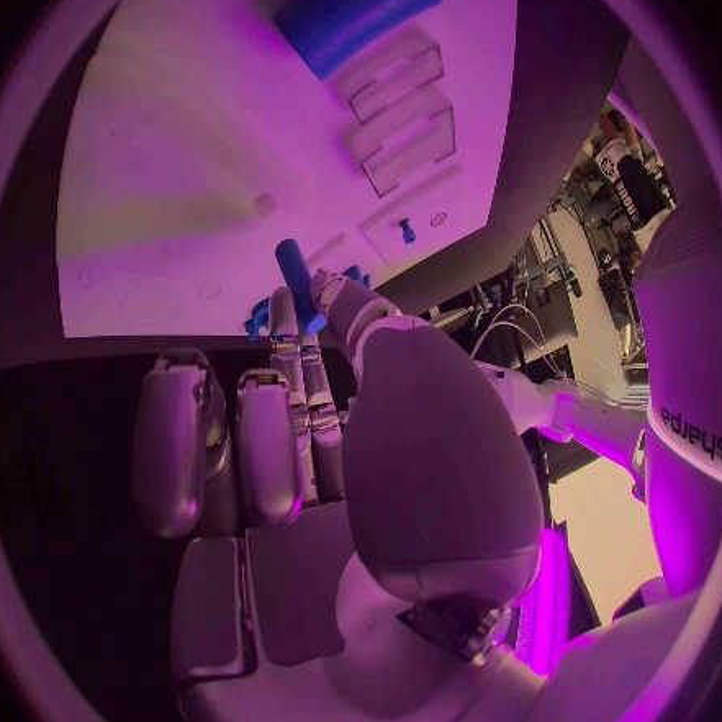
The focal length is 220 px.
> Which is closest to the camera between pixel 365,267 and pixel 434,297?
Pixel 365,267.
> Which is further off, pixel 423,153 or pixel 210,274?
Pixel 210,274.
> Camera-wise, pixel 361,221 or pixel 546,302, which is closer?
Pixel 361,221.
